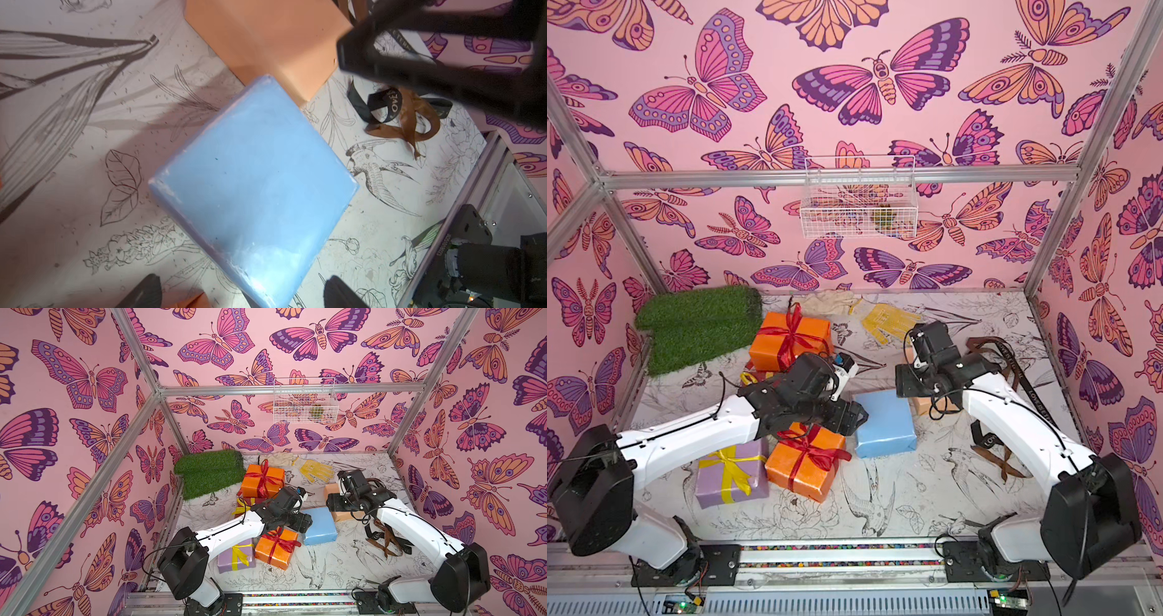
measured fingertip distance to the blue box seen at (256, 185)	7.4 cm
fingertips to the brown ribbon seen at (411, 121)	37.2 cm
